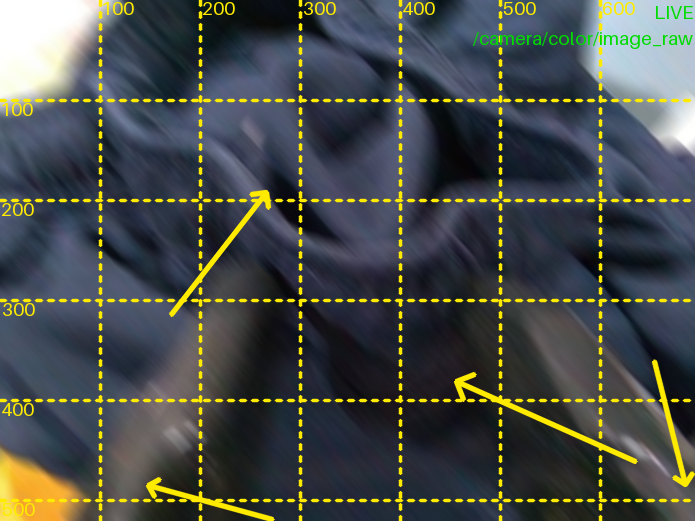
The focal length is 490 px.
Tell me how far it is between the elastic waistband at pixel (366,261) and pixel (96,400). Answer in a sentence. The segment joining the elastic waistband at pixel (366,261) and pixel (96,400) has a length of 8.3 cm.
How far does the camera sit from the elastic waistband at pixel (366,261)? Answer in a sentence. By my estimate, the elastic waistband at pixel (366,261) is 8.1 cm from the camera.
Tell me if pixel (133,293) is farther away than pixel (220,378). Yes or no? Yes.
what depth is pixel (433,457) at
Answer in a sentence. Measured from the camera, pixel (433,457) is 12.8 cm away.
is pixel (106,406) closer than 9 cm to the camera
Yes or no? No.
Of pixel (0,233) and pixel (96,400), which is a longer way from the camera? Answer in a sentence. Looking at pixel (0,233) and pixel (96,400), the one further back is pixel (0,233).
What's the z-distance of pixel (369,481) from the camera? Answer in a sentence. The z-distance from the camera to pixel (369,481) is 12.9 cm.
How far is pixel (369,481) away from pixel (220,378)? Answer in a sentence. The segment joining pixel (369,481) and pixel (220,378) has a length of 8.2 cm.
